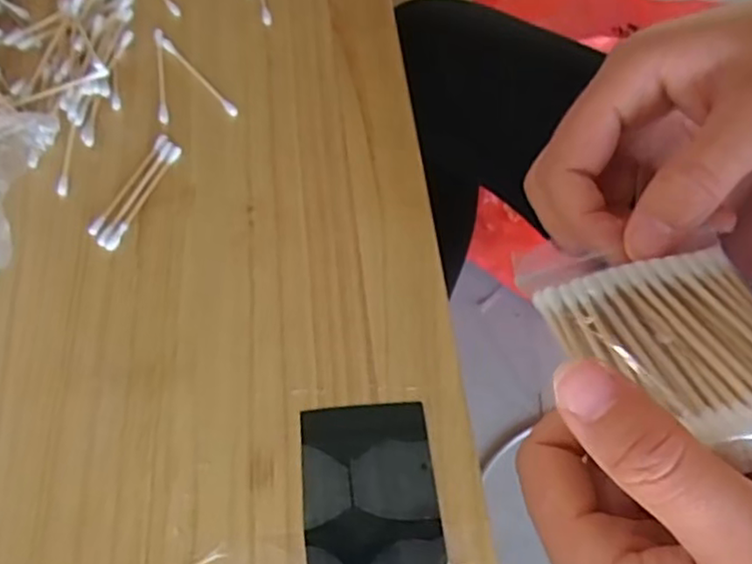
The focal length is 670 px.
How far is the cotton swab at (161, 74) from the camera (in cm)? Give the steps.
Opposite edges: (158, 28), (165, 126)
Physical size: about 5.9 cm
Size in the image = sqrt((165 - 158)^2 + (126 - 28)^2) = 98 px
Depth = focal length * physical size / size in the image = 670 * 5.9 / 98 = 40.3 cm
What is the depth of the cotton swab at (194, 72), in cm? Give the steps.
Opposite edges: (161, 39), (237, 116)
Physical size: about 6.6 cm
Size in the image = sqrt((237 - 161)^2 + (116 - 39)^2) = 108 px
Depth = focal length * physical size / size in the image = 670 * 6.6 / 108 = 40.9 cm
